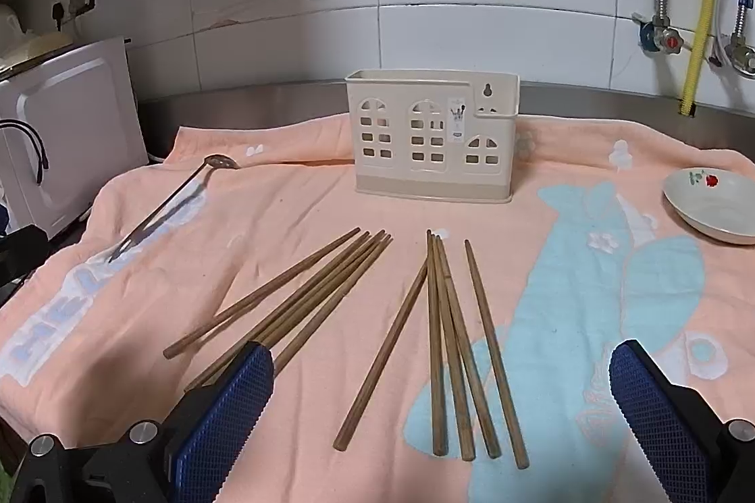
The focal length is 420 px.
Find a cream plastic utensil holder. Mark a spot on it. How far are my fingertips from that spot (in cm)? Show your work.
Where the fingertips would meet: pixel (440, 343), depth ~ 12.9 cm
Cream plastic utensil holder: pixel (429, 133), depth ~ 45.1 cm
Forward = object depth - fingertip depth = 45.1 - 12.9 = 32.2 cm
Right of the fingertips ~ -1.0 cm
Down from the fingertips ~ -14.1 cm
Total distance = sqrt(forward**2 + right**2 + down**2) = sqrt(32.2**2 + (-1.0)**2 + (-14.1)**2) = 35.2 cm
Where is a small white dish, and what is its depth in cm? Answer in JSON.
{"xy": [726, 206], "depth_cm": 45.6}
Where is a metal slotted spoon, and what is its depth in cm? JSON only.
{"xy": [215, 161], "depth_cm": 53.3}
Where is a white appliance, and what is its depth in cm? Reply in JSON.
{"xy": [95, 109], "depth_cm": 45.6}
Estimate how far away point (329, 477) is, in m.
0.20
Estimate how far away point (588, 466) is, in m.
0.21
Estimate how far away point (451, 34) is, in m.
0.53
